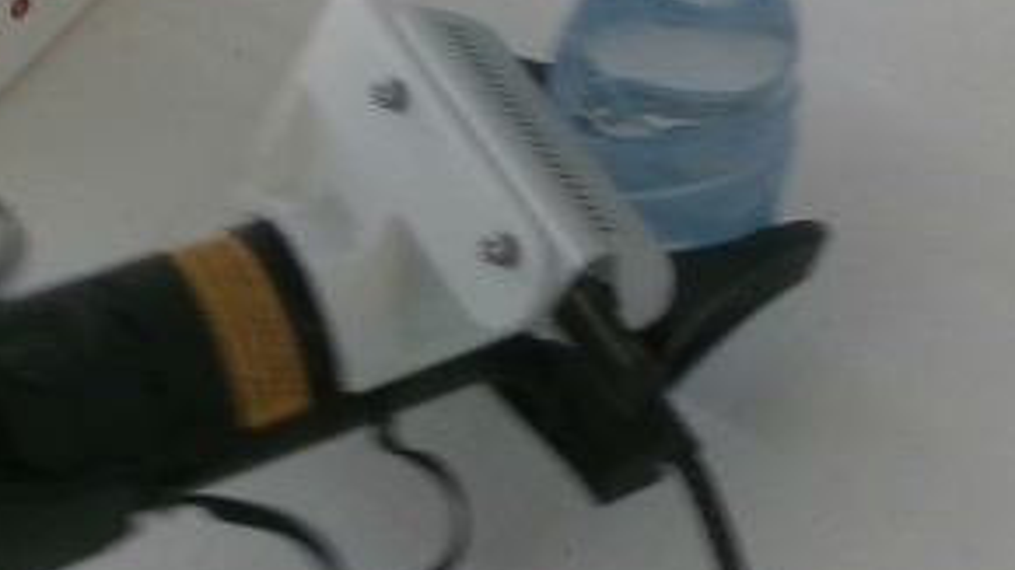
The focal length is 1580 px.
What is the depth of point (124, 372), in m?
0.317
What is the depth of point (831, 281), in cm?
47.1
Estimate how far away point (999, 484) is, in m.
0.434
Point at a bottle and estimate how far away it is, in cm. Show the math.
Position in the image: (673, 64)
Edges: (565, 33), (796, 33)
Apparent span = 796 - 565 = 231 px
Actual span ≈ 5.2 cm
Distance from the camera = focal length × actual span / apparent span = 1580 × 5.2 / 231 = 35.6 cm
